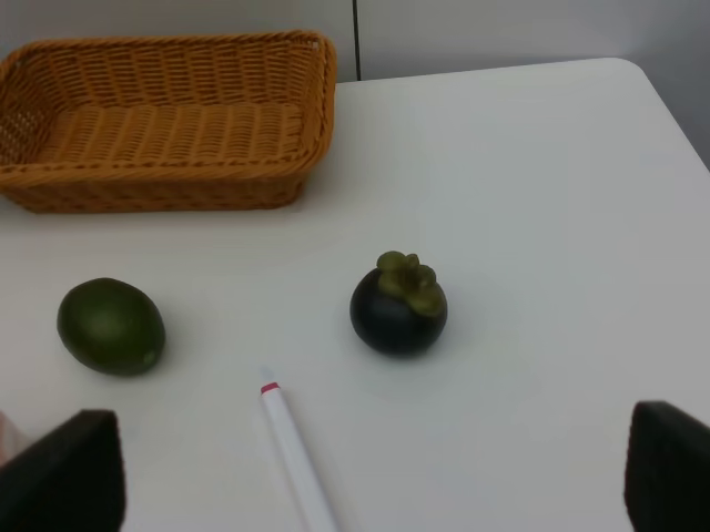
Is pixel x=688, y=68 nearer to the point the photo was taken from than pixel x=142, y=252? Write 1 for yes and 0 for no. Answer: 0
What's nearer the camera in this picture, pixel x=281, y=145 or pixel x=279, y=282? Answer: pixel x=279, y=282
From pixel x=688, y=68, how far is pixel x=626, y=237? Use mm. Just the number. Answer: 266
Give me the range from the camera to pixel x=480, y=182. Use mm. Just the number. Answer: 544
